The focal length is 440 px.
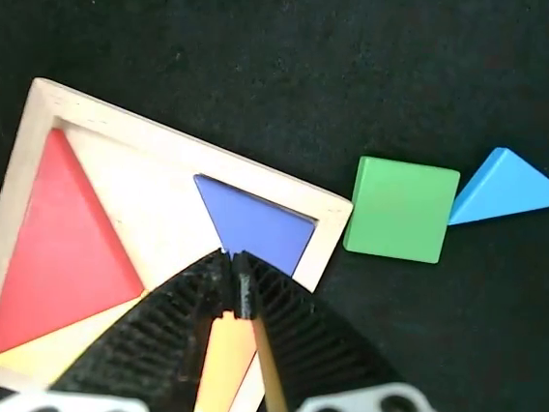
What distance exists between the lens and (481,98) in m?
0.166

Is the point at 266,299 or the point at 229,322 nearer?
the point at 266,299

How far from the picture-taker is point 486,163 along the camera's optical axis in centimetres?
16.8

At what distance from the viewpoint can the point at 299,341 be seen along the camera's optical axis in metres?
0.096

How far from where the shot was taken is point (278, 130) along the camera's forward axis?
16.4 centimetres

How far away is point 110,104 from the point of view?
155mm

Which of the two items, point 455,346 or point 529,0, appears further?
point 455,346

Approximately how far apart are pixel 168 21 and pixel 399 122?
0.300 feet

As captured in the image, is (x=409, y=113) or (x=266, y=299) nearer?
(x=266, y=299)

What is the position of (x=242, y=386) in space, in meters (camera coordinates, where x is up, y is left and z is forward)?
(-0.074, 0.013, 0.180)

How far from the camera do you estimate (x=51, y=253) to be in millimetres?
163

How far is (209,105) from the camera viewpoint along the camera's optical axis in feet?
0.529

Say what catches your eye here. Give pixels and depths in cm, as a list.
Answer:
- tray (183, 147): 15.6 cm
- blue triangle (257, 229): 16.8 cm

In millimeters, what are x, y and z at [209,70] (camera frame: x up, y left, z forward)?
(49, 24, 158)

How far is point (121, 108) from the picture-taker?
0.511 feet

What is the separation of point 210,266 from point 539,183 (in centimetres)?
12.6

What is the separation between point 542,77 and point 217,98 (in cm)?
12.0

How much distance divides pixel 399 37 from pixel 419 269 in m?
0.089
